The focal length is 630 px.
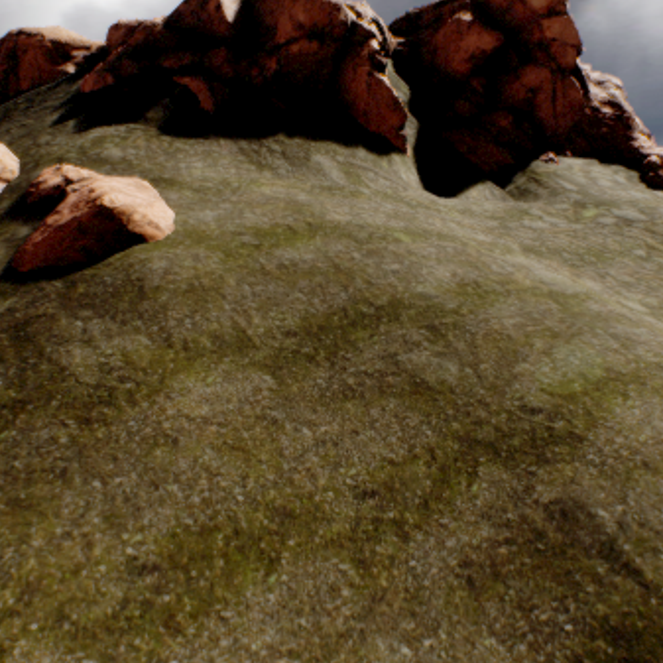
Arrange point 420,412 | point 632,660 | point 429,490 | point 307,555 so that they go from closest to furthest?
point 632,660
point 307,555
point 429,490
point 420,412

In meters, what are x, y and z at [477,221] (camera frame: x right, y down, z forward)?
(4.41, -3.37, 18.48)

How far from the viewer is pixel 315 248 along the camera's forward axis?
44.7 feet

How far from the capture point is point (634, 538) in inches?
317

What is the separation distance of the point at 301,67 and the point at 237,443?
1518 cm

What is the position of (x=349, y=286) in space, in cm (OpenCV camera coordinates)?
(39, -96, 1255)

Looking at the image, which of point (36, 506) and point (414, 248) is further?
point (414, 248)

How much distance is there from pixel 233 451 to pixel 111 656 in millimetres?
2972

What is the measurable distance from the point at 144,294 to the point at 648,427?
8.80 metres

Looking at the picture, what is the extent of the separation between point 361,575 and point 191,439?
10.3 feet

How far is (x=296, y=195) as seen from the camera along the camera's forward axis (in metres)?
16.1

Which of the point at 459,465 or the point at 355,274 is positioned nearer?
the point at 459,465

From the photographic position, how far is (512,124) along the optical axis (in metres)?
25.2

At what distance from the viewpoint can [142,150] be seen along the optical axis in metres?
17.4

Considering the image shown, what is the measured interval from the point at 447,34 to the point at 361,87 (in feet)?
26.9

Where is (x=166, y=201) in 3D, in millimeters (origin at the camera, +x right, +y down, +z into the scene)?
(-3869, -3134, 14895)

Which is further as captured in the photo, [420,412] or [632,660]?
[420,412]

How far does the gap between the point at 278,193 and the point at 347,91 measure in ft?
23.0

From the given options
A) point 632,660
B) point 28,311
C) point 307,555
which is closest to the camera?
point 632,660

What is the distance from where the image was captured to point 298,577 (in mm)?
8098

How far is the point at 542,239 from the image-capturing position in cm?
1794

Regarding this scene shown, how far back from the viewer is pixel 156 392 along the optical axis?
1011cm

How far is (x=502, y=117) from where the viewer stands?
25.2 meters
